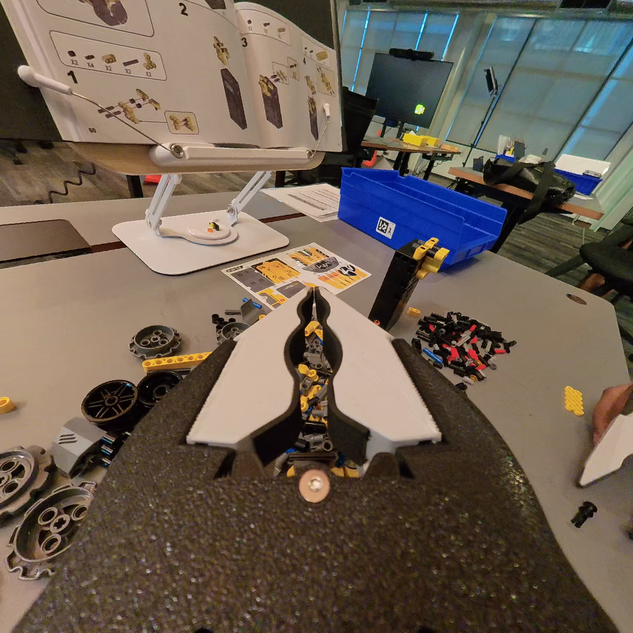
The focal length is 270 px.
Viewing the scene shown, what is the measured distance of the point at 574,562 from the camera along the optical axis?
173 millimetres

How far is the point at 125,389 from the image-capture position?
18.4 centimetres

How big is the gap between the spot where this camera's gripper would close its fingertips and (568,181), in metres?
1.831

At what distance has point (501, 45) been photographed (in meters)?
4.884

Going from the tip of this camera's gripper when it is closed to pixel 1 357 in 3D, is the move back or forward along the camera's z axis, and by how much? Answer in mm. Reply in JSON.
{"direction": "forward", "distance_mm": 53}

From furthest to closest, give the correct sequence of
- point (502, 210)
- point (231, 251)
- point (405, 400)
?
point (502, 210) > point (231, 251) > point (405, 400)

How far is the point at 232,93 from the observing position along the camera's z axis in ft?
0.872

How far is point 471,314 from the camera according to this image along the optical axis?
1.295 feet

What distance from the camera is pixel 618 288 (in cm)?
152.0

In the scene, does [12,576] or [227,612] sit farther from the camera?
[12,576]

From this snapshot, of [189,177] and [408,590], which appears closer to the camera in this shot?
[408,590]

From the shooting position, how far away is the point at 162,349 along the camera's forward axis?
22.6cm

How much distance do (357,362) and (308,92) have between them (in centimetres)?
41.4

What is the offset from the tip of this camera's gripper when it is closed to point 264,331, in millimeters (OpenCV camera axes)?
(-19, 20, -53)

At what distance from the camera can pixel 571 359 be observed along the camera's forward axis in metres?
0.354

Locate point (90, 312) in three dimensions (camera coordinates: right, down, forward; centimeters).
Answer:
(-21.9, -0.4, 25.8)

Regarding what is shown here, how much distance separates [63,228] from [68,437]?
1.106 ft

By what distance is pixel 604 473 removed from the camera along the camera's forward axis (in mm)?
197

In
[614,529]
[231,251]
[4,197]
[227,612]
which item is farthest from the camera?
[4,197]

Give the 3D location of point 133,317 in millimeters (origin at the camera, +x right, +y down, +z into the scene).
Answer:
(-182, 1, 264)

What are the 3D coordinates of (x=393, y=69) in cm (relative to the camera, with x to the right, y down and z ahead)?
(138.2, -444.2, 476.8)

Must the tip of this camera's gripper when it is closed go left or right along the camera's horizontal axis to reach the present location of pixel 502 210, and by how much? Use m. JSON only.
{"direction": "right", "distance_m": 0.379}

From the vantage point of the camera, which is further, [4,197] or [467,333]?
[4,197]

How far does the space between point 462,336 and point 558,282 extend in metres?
0.412

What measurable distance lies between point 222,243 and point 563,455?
1.515 feet

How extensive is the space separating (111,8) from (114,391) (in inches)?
10.98

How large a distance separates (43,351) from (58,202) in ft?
8.340
